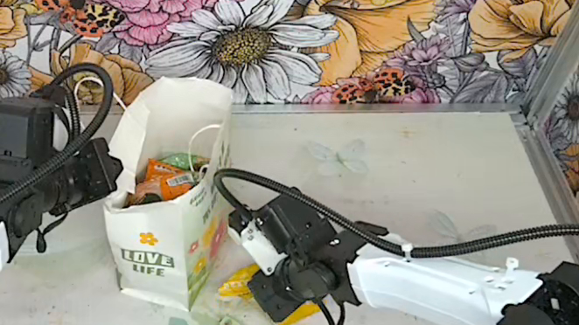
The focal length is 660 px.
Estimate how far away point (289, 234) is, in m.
0.755
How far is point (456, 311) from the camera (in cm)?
56.6
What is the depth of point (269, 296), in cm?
84.4
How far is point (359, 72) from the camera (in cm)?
122.4
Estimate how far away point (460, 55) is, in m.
1.194
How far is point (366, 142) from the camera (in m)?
1.201
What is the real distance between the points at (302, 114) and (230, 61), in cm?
17.8
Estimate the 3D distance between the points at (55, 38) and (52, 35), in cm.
1.0
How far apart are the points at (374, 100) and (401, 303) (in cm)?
71.8
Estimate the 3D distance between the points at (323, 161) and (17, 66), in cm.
57.6
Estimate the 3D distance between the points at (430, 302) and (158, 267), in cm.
40.1
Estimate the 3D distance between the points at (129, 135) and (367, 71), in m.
0.539
